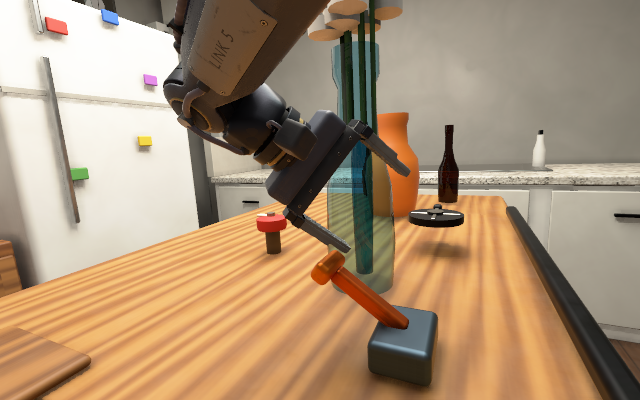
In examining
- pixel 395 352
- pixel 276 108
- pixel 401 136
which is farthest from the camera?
pixel 401 136

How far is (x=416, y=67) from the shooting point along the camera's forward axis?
2.545m

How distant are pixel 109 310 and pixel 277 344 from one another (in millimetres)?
316

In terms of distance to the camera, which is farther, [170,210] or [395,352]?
[170,210]

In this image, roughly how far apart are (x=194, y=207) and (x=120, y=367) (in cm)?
158.8

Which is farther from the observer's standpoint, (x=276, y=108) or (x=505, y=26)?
(x=505, y=26)

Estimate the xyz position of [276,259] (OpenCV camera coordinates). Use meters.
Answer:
(-0.099, 0.136, 0.713)

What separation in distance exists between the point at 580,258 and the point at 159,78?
2456 mm

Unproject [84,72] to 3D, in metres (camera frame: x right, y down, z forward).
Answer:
(-0.994, -0.538, 1.317)

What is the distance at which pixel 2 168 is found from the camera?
3.801 feet

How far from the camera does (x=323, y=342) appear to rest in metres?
0.406

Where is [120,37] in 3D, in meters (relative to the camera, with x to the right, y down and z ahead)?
(-0.927, -0.755, 1.449)

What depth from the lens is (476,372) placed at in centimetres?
34.1

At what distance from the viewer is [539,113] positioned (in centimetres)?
226.1

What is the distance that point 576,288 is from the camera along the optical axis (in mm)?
1731

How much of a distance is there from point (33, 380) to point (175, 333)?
0.149 m

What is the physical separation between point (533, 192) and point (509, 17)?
1.364m

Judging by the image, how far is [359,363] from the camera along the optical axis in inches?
14.33

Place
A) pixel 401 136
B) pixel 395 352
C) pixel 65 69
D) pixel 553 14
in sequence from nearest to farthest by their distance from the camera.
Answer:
pixel 395 352, pixel 401 136, pixel 65 69, pixel 553 14

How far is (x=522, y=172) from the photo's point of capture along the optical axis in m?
1.902

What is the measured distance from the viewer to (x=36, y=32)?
115.2 centimetres

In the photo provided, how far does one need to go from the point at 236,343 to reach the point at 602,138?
9.016 ft

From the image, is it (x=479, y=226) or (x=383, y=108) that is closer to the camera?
(x=479, y=226)
